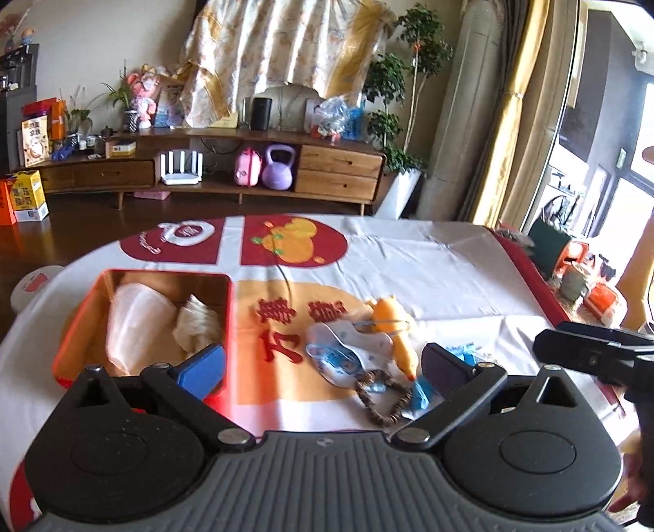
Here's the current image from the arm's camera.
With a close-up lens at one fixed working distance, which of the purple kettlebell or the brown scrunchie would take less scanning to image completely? the brown scrunchie
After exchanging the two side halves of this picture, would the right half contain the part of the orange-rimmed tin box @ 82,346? yes
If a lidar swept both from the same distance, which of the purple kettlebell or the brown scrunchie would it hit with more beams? the purple kettlebell
